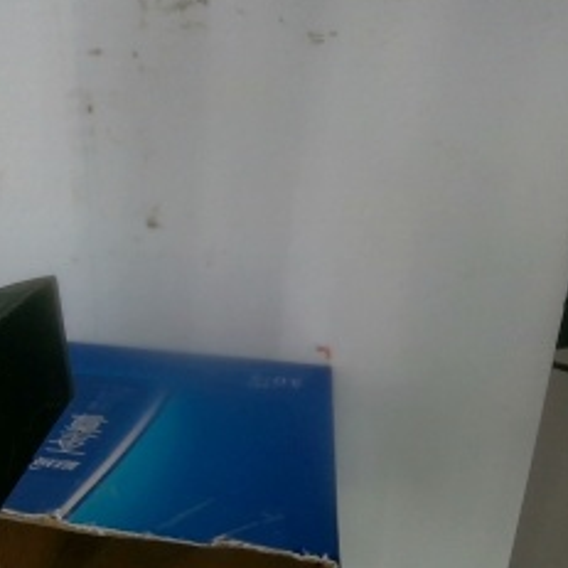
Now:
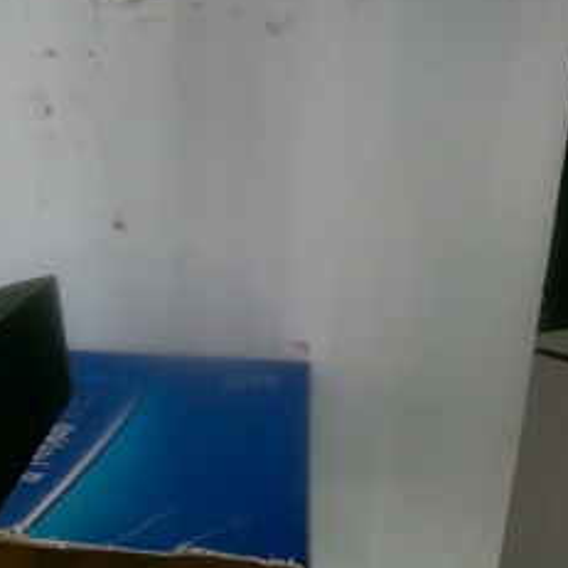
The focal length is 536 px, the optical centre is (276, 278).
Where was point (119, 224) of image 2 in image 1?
[152, 223]
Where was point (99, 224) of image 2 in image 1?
[132, 222]
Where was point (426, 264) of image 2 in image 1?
[451, 275]
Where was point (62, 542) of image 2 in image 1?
[102, 528]
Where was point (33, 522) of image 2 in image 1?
[72, 508]
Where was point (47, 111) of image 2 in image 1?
[89, 109]
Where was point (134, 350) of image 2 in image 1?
[158, 347]
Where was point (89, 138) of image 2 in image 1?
[128, 137]
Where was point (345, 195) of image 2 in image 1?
[376, 204]
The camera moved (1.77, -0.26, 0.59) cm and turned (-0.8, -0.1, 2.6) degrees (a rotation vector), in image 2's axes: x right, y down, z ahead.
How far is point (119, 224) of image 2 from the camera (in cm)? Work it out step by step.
Same point in image 1: (152, 223)
Lens distortion: small
With the camera's turn undone = (152, 223) rotated by (0.8, 0.1, -2.6) degrees = (150, 221)
Shift in x = 150 - 119 = 31 px
Pixels from centre = 150 - 276 = -126 px
Depth = (focal length * move right - pixels from centre * move ahead) / shift = (536 * 1.77 - (-126) * 0.59) / 31 = (948.72 - (-74.34)) / 31 = 1023.06 / 31 = 33.0 cm
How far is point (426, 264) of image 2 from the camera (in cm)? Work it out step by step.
Same point in image 1: (451, 275)
Lens distortion: small
With the camera's turn undone = (451, 275) rotated by (0.8, 0.1, -2.6) degrees = (452, 260)
Shift in x = 452 - 426 = 26 px
Pixels from centre = 452 - 276 = 176 px
Depth = (focal length * move right - pixels from centre * move ahead) / shift = (536 * 1.77 - 176 * 0.59) / 26 = (948.72 - 103.84) / 26 = 844.88 / 26 = 32.5 cm
